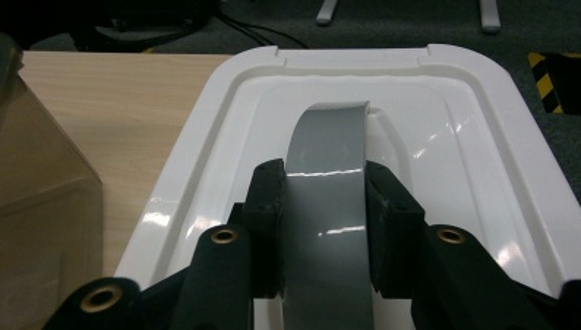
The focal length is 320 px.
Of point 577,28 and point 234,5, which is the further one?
point 234,5

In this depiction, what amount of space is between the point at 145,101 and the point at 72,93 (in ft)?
0.337

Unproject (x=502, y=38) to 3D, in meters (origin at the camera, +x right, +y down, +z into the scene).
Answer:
(0.910, -0.540, 1.352)

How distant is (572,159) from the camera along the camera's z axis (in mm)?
956

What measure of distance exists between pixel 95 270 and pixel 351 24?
158.2cm

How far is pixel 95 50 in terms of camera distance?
1.489m

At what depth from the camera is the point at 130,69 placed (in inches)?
15.40

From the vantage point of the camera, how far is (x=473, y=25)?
1.435 meters

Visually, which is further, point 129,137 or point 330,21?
point 330,21

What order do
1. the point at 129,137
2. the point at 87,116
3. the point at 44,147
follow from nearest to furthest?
the point at 44,147
the point at 129,137
the point at 87,116

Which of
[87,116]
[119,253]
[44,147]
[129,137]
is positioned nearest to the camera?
[44,147]

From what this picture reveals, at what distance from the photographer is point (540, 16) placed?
4.678ft

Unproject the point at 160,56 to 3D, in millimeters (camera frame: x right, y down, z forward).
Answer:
(-166, -138, 403)

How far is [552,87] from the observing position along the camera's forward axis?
3.764 feet

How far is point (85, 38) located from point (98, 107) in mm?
1399

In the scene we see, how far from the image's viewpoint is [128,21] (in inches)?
62.36

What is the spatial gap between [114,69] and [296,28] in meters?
1.327

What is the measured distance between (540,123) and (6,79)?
1326 mm

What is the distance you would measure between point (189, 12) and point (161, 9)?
133 mm

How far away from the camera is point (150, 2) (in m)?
1.536

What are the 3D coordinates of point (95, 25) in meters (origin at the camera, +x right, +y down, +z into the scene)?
(-0.898, -0.642, 1.453)

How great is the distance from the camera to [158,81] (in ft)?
1.218

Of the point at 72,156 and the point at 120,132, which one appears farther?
the point at 120,132
